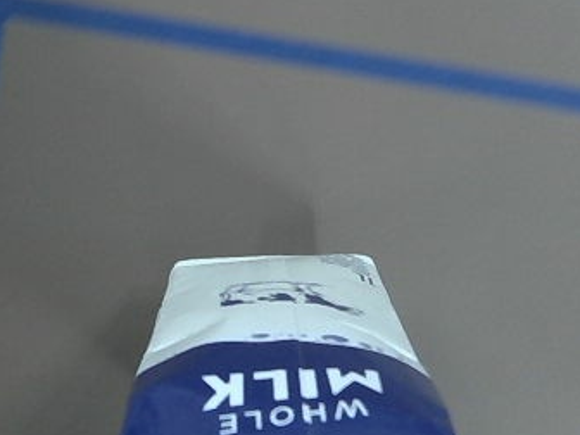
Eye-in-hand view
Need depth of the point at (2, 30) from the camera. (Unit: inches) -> 12.5 in
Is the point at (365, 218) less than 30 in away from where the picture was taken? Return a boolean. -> true
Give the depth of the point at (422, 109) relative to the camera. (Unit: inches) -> 13.2 in
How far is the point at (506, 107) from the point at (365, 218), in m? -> 0.075 m
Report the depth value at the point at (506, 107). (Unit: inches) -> 13.3 in
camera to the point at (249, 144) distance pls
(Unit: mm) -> 329 mm
